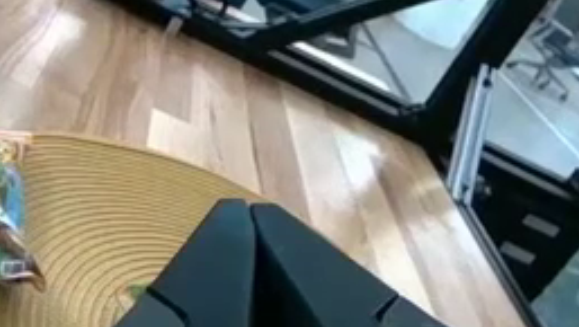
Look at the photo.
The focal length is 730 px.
Q: I'd like to know which is nearer the camera: pixel 573,228 or pixel 384,303.
[1] pixel 384,303
[2] pixel 573,228
A: 1
Q: I'd like to know which is nearer the camera: pixel 228,129 or pixel 548,190.
[1] pixel 228,129
[2] pixel 548,190
A: 1
Q: I'd like to know which is nearer the camera: pixel 442,77 or pixel 235,84.
[1] pixel 235,84
[2] pixel 442,77
A: 1
Q: From this vantage point, how far off is pixel 411,161?
[1] 146.5 centimetres
[2] 78.3 centimetres
A: 2
Q: Length of the straight line joining pixel 228,129 and pixel 384,303?
[1] 53.5 centimetres
[2] 11.6 centimetres
[3] 24.9 centimetres
[4] 114.6 centimetres
A: 1
